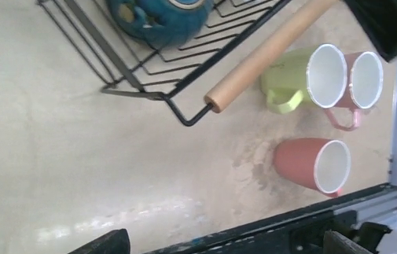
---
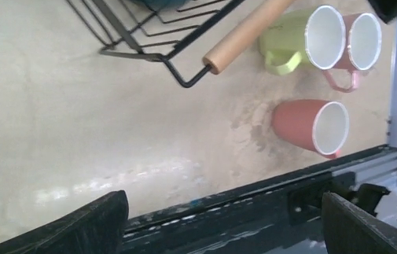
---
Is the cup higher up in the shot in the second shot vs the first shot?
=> yes
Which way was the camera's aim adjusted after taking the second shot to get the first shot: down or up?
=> up
